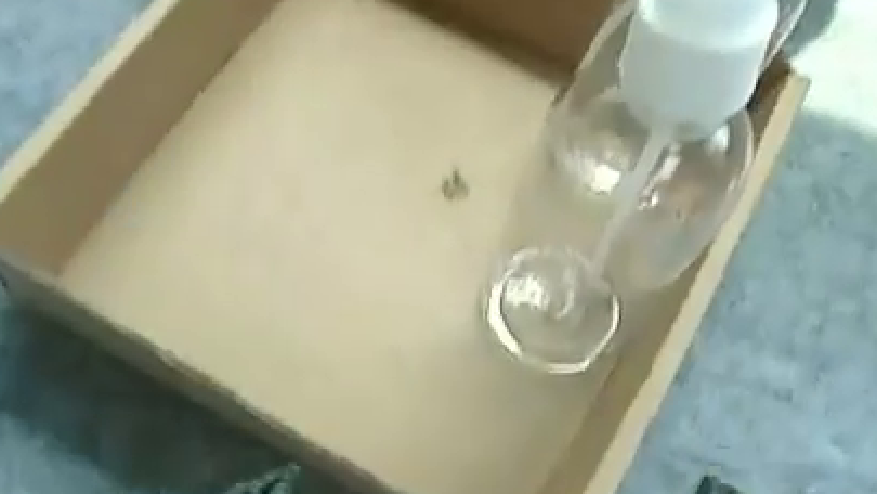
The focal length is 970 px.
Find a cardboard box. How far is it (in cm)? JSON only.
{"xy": [260, 202], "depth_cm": 26.8}
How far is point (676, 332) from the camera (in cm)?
22.1
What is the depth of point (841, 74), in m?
0.307
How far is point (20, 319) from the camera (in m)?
0.252
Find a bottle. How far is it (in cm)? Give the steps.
Location: (642, 159)
Opposite edges: (580, 73), (752, 139)
Size in pixels = sqrt((752 - 580)^2 + (139 - 73)^2) = 184 px
Physical size: about 3.4 cm
Depth = focal length * physical size / size in pixels = 970 * 3.4 / 184 = 17.9 cm
